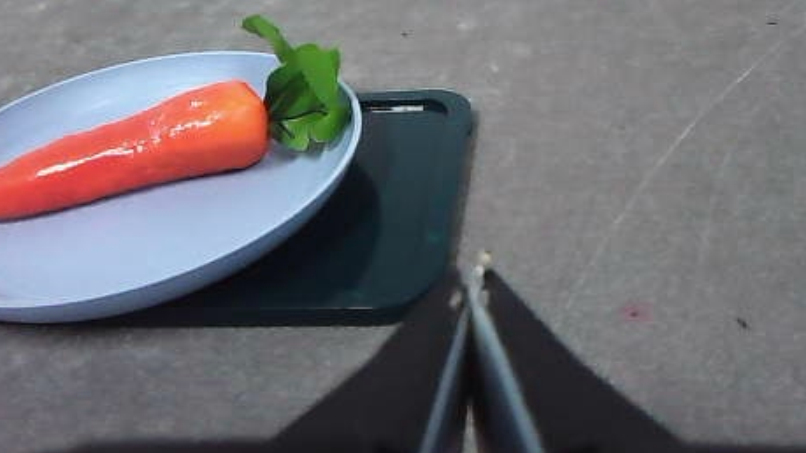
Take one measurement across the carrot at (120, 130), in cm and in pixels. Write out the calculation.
True span: about 15.2 cm
Opposite edges: (0, 167), (338, 64)
Span in the image = sqrt((338 - 0)^2 + (167 - 64)^2) = 353 px
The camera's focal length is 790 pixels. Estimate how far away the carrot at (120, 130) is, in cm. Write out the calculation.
Depth = focal length * true span / span in the image = 790 * 15.2 / 353 = 34.0 cm
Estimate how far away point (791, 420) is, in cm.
24.9
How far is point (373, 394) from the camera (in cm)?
8.8
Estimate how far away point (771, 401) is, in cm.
25.6
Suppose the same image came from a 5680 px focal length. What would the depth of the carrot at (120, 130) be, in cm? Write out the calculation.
Depth = focal length * true span / span in the image = 5680 * 15.2 / 353 = 244.6 cm
